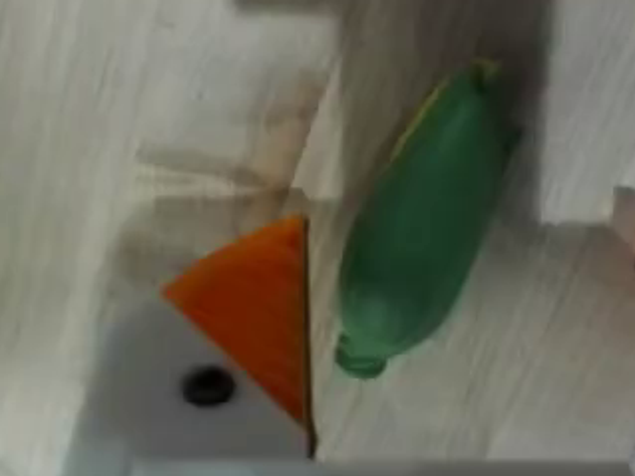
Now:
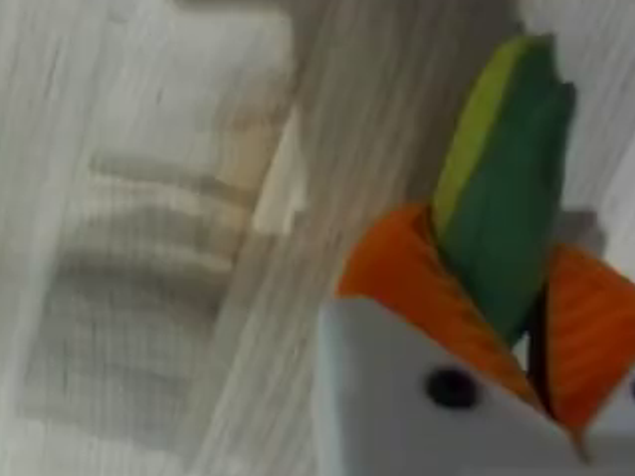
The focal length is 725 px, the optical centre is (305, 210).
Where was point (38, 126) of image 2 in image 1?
[93, 120]
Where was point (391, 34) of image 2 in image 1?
[412, 37]
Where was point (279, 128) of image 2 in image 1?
[309, 122]
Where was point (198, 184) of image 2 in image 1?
[232, 173]
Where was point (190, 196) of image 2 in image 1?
[225, 184]
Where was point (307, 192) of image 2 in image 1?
[334, 179]
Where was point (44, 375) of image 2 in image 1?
[94, 349]
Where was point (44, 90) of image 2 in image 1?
[99, 88]
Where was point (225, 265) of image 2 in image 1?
hidden
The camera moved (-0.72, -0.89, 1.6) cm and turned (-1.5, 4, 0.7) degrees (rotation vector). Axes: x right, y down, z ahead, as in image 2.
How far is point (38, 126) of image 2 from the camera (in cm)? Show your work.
In image 1: (93, 120)
Lens distortion: small
Without the rotation = (93, 120) rotated by (1.5, -4, -0.7) degrees = (35, 101)
Disparity in y = 101 - 126 = -25 px
Pixels from centre = 101 - 210 = -109 px
Depth = (focal length * move down - pixels from centre * move ahead) / disparity = (725 * (-0.89) - (-109) * 1.6) / (-25) = (-645.25 - (-174.4)) / (-25) = -470.85 / (-25) = 18.8 cm
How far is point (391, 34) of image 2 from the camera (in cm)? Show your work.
In image 1: (412, 37)
Lens distortion: small
Without the rotation = (412, 37) rotated by (1.5, -4, -0.7) degrees = (359, 17)
Disparity in x = 359 - 391 = -32 px
Pixels from centre = 359 - 305 = 54 px
Depth = (focal length * move right - pixels from centre * move ahead) / disparity = (725 * (-0.72) - 54 * 1.6) / (-32) = (-522 - 86.4) / (-32) = -608.4 / (-32) = 19.0 cm
